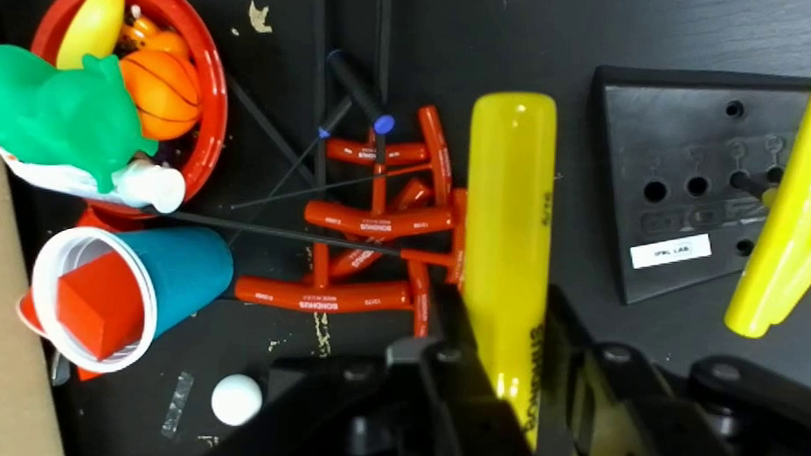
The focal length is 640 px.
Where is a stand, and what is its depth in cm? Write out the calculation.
Pixel: (634, 219)
Endpoints: (693, 284), (703, 72)
Apparent size = sqrt((703 - 693)^2 + (284 - 72)^2) = 212 px
Actual size: about 11.9 cm
Distance from the camera = focal length * actual size / apparent size = 640 * 11.9 / 212 = 35.9 cm
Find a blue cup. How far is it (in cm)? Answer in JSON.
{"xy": [185, 272], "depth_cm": 45.5}
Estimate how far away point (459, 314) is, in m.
0.147
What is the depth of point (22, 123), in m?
0.379
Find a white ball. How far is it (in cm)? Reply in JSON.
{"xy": [237, 401], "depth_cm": 50.8}
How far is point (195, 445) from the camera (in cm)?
57.2
